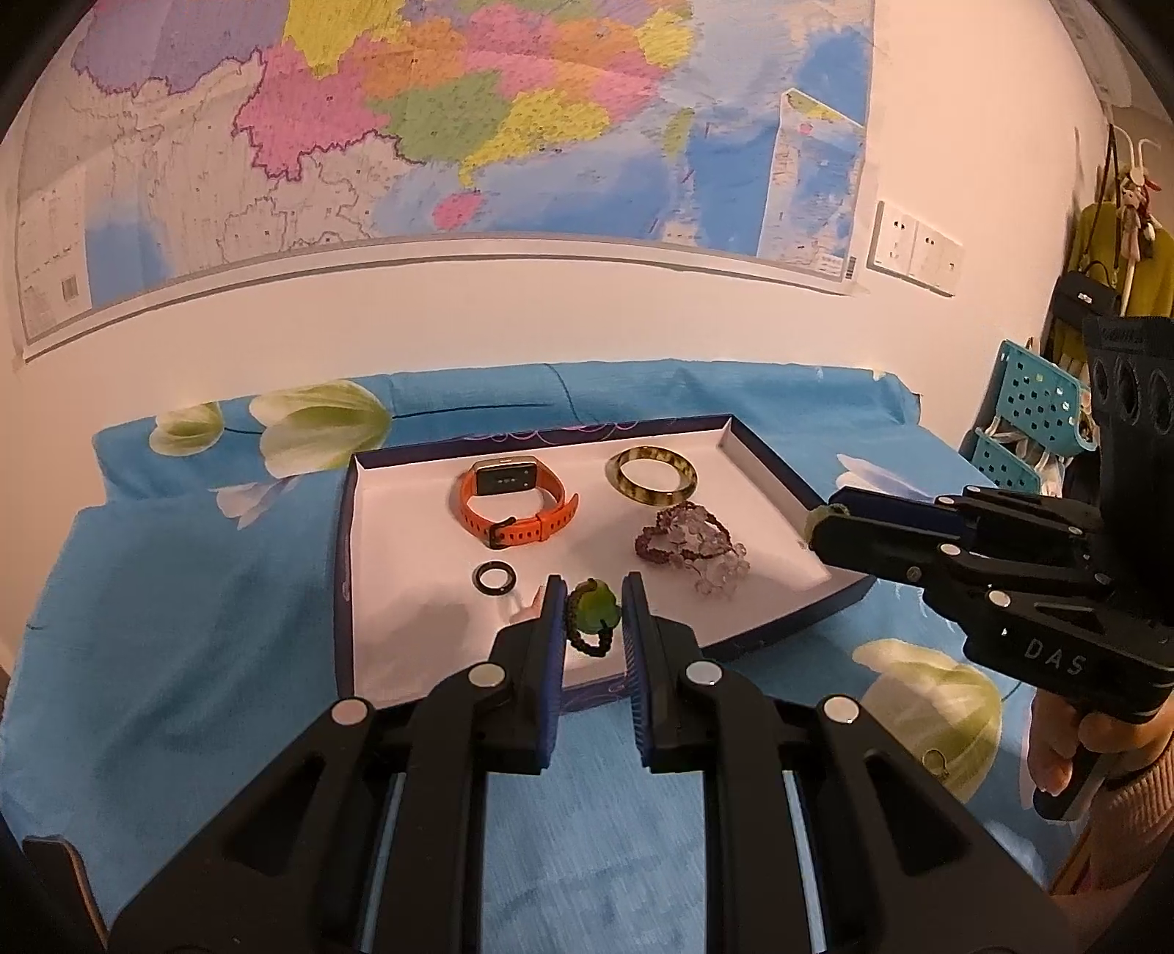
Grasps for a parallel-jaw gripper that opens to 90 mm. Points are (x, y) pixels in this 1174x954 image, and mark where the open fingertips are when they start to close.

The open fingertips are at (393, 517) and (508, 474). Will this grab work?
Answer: No

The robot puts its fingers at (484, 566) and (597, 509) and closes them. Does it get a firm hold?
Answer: No

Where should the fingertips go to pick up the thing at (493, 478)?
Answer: [[453, 496], [586, 520]]

